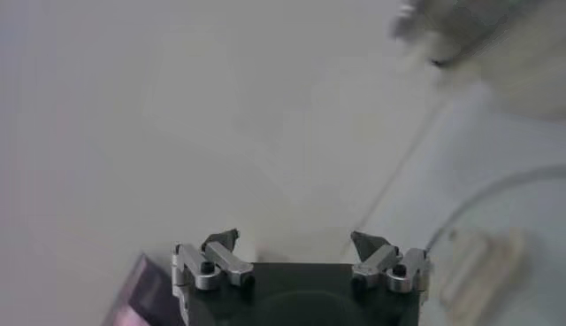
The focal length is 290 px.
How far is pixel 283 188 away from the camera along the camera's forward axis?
71.6cm

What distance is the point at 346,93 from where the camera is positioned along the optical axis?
2.203 feet

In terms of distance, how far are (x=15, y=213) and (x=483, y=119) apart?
3.644 ft

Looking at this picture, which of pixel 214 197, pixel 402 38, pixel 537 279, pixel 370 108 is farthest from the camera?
pixel 214 197

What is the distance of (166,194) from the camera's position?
73.8cm

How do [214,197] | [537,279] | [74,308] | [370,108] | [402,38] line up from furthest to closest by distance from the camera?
[74,308] → [214,197] → [370,108] → [402,38] → [537,279]

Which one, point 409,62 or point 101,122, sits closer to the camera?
point 409,62

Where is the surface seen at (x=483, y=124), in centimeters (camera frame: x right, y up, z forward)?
(33.0, 6.6, 47.8)

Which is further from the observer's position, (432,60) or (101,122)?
(101,122)

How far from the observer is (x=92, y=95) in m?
0.705

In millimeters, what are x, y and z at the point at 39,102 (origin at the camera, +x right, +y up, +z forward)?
(-606, 153, 712)

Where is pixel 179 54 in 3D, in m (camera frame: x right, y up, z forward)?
(-0.245, 0.257, 0.680)

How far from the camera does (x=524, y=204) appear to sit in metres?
0.332

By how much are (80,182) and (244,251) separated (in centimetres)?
46.1

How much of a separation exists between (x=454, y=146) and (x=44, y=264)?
1049mm

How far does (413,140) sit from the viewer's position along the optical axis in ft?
2.223

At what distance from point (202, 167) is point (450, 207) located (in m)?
0.537

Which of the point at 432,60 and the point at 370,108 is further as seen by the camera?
the point at 370,108

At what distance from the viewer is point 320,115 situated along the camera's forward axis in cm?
68.3

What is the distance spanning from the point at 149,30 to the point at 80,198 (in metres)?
0.462

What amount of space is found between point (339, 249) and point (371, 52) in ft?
1.559

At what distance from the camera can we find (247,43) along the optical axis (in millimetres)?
667

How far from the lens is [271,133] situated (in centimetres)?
69.6
